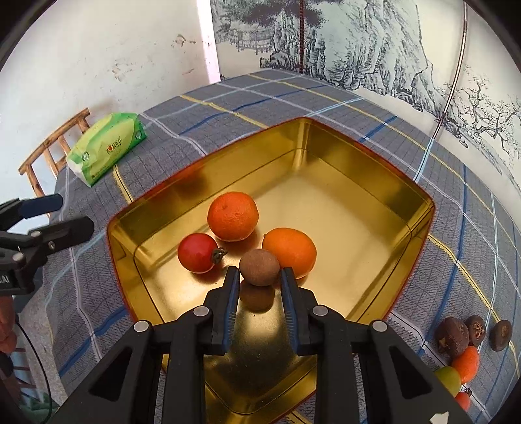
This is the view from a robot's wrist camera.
Any idea how wide the red tomato at 199,253 is, in millimeters? Just the number.
Answer:
30
How far away from the viewer does the red tomato at 199,253 sit, in millimeters? Just the number.
Answer:
136
How far away does the grey plaid cloth sit from the point where this was shot, in millimeters? Just the number.
Answer:
329
